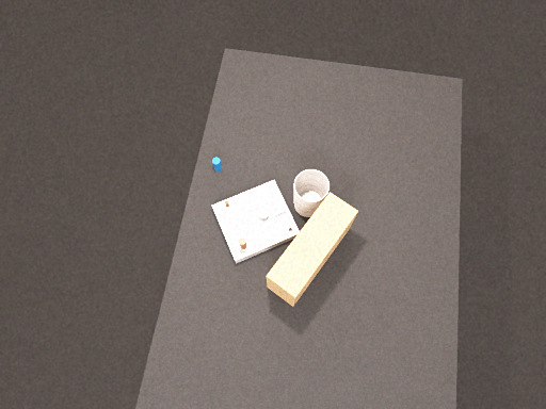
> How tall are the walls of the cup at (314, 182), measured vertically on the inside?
10.1 cm.
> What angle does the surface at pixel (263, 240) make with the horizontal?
1 deg.
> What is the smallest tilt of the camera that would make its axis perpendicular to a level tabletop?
21 deg.
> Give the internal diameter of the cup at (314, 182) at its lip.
6.8 cm.
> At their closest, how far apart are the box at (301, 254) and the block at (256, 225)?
1.1 cm.
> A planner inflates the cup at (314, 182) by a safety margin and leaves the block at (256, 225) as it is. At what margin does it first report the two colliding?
1.6 cm.
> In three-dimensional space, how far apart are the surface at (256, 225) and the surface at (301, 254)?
16.2 cm.
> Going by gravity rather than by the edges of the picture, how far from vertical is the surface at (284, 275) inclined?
90 deg.
